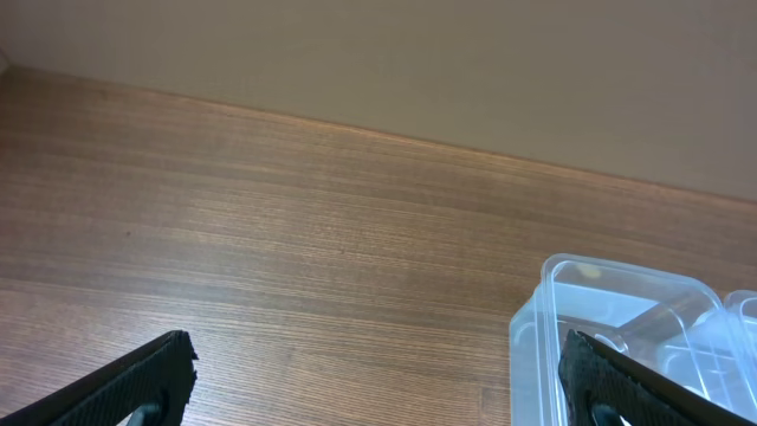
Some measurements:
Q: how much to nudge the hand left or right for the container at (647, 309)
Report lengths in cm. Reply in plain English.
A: Roughly 22.7 cm right for the container at (647, 309).
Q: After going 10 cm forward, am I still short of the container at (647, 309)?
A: yes
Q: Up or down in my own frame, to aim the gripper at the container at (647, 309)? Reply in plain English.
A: It's down in the gripper's frame.
